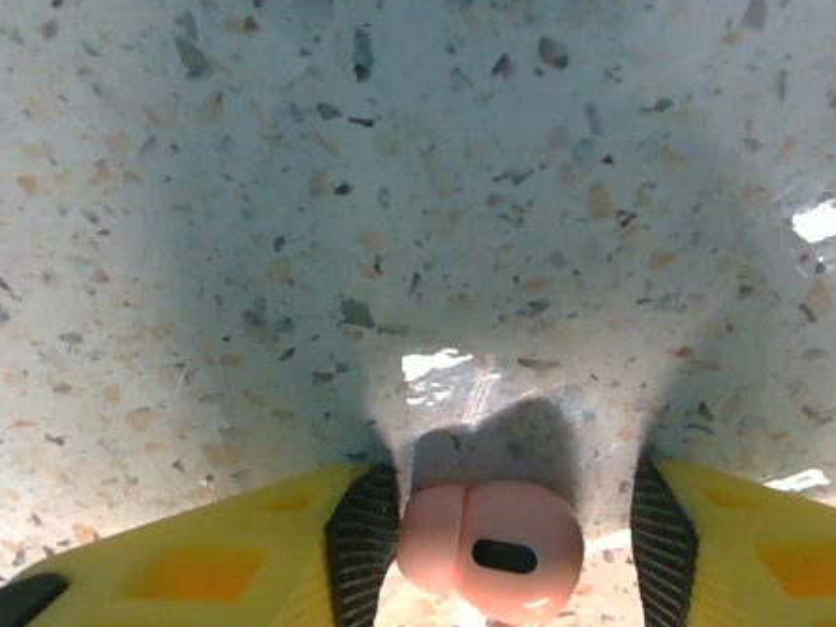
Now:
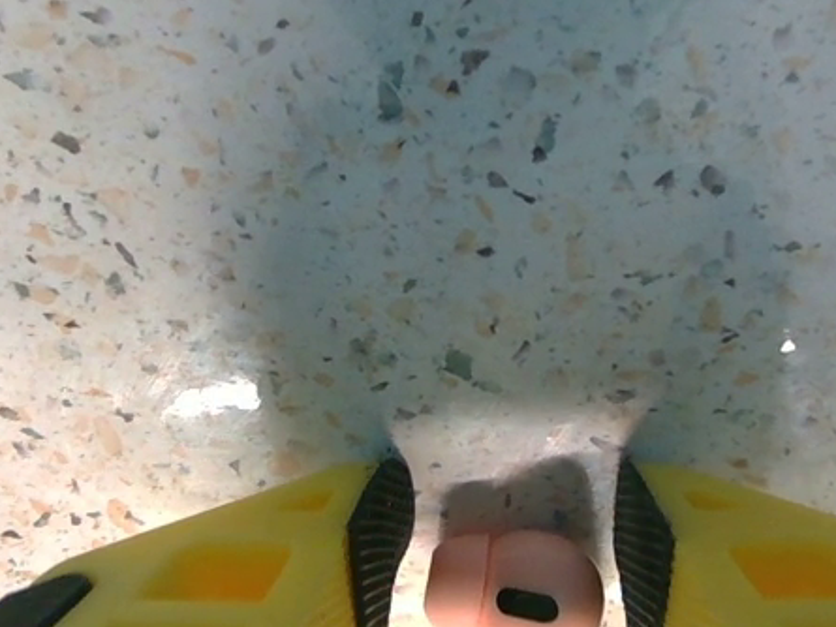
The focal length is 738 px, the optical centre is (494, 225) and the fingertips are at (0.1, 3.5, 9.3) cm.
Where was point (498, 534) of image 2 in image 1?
[470, 487]
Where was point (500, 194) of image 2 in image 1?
[337, 125]
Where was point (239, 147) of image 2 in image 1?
[64, 142]
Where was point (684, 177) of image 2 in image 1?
[521, 57]
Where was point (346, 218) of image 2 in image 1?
[193, 189]
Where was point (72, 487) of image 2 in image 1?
[33, 521]
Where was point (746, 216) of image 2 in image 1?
[602, 83]
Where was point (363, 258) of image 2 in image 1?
[224, 226]
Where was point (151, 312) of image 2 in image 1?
[41, 331]
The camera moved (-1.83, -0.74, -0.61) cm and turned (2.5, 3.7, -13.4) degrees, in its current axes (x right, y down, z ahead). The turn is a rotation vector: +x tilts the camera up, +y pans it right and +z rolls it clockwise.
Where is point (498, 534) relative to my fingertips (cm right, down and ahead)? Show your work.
In image 1: (470, 487)
Lens distortion: small
Without the rotation = (470, 487) rotated by (-2.5, -3.7, 13.4) degrees = (356, 507)
Parallax in x = 356 - 498 = -142 px
Pixels from centre = 356 - 494 = -138 px
Depth = (focal length * move right - pixels from centre * move ahead) / parallax = (738 * (-1.83) - (-138) * (-0.61)) / (-142) = (-1350.54 - 84.18) / (-142) = -1434.72 / (-142) = 10.1 cm
Right of the camera = (x - centre x) * depth / focal length = (498 - 494) * 10.1 / 738 = 0.1 cm
Down from the camera = (y - centre y) * depth / focal length = (534 - 225) * 10.1 / 738 = 4.2 cm
From the fingertips = (right, down, depth) - fingertips = (0.1, 4.2, 10.1) - (0.1, 3.5, 9.3) = (0.0, 0.7, 0.8) cm
Is that point where the fingertips would close? maybe
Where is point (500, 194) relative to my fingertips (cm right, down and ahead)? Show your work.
In image 1: (337, 125)
Lens distortion: small
Without the rotation = (337, 125) rotated by (-2.5, -3.7, 13.4) degrees = (312, 117)
Parallax in x = 312 - 500 = -188 px
Pixels from centre = 312 - 494 = -182 px
Depth = (focal length * move right - pixels from centre * move ahead) / parallax = (738 * (-1.83) - (-182) * (-0.61)) / (-188) = (-1350.54 - 111.02) / (-188) = -1461.56 / (-188) = 7.8 cm
Right of the camera = (x - centre x) * depth / focal length = (500 - 494) * 7.8 / 738 = 0.1 cm
Down from the camera = (y - centre y) * depth / focal length = (194 - 225) * 7.8 / 738 = -0.3 cm
From the fingertips = (right, down, depth) - fingertips = (0.1, -0.3, 7.8) - (0.1, 3.5, 9.3) = (0.0, -3.8, -1.5) cm
Is that point where the fingertips would close? no
